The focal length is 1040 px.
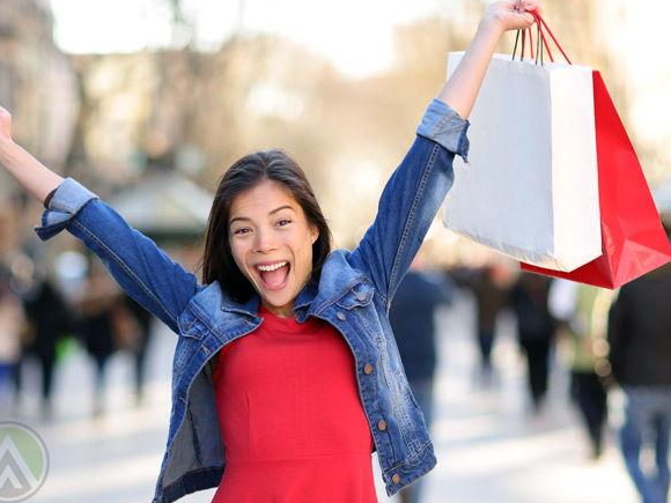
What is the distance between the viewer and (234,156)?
134 ft

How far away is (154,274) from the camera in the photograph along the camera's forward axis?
8.30ft

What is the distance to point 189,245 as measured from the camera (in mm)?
3586

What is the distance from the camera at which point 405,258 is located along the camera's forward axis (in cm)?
256

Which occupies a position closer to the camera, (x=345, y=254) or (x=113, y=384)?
(x=345, y=254)

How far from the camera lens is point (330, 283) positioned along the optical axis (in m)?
2.53

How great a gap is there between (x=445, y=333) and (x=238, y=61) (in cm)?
1008

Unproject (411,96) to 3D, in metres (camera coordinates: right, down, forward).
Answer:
(4.00, -8.19, 55.05)

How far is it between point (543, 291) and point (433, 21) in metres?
19.5

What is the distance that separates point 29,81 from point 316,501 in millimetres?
50109

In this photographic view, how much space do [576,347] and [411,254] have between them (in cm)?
735

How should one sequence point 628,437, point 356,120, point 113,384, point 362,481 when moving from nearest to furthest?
point 362,481 → point 628,437 → point 113,384 → point 356,120

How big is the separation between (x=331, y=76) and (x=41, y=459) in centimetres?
6343

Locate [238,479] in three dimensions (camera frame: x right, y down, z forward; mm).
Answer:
(-227, 535, 2446)

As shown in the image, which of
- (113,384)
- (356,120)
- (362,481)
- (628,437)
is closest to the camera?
(362,481)

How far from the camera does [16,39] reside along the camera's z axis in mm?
44692

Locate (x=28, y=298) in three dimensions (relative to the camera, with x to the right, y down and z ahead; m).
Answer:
(-3.84, 0.59, 12.99)

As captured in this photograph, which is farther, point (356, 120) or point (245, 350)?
point (356, 120)

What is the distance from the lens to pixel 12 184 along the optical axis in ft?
95.7

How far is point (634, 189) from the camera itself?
2.66m

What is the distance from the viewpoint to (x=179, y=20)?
2095 centimetres

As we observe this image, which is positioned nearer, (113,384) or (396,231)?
(396,231)

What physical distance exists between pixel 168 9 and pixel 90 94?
2.49 metres
